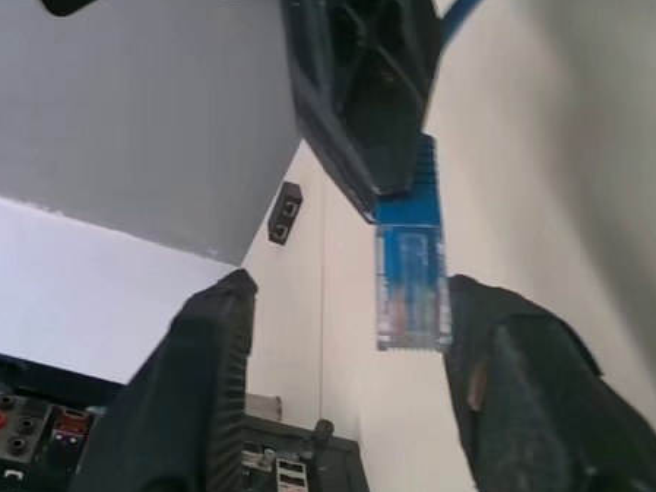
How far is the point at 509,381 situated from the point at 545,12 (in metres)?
0.221

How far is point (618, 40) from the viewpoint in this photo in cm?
20.2

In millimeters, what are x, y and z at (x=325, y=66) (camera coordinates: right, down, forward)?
(-1, -30, 97)

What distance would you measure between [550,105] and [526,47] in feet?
0.136

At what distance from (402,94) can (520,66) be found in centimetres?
18.4

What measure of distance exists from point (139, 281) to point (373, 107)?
79.9 cm

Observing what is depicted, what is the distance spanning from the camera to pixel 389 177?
9.2 cm

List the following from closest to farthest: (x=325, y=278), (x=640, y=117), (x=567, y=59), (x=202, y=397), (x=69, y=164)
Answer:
1. (x=202, y=397)
2. (x=640, y=117)
3. (x=567, y=59)
4. (x=325, y=278)
5. (x=69, y=164)

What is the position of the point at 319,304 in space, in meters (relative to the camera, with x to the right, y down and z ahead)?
(-0.007, 0.045, 0.442)

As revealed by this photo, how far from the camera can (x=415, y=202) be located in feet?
0.297

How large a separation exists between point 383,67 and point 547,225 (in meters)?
0.134

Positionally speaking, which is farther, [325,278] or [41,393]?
[325,278]

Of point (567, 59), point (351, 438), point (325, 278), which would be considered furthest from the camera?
point (325, 278)

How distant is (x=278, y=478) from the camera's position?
26.2 cm

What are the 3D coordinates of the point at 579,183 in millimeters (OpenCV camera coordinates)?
(85, -21, 200)

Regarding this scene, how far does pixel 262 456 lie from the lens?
270 millimetres

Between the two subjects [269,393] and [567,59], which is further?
[269,393]

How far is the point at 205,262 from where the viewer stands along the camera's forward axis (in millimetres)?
892

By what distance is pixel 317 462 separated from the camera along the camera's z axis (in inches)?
11.04

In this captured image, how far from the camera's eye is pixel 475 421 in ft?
0.287

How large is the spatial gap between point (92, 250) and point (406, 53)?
824mm

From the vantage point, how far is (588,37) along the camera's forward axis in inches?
8.63

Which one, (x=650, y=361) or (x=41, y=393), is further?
(x=41, y=393)
